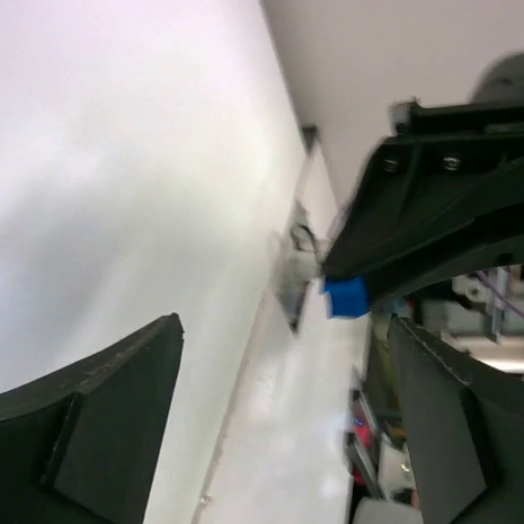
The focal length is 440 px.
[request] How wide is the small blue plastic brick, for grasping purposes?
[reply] 16mm
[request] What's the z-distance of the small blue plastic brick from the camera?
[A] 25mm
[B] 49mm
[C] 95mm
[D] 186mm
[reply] [D] 186mm
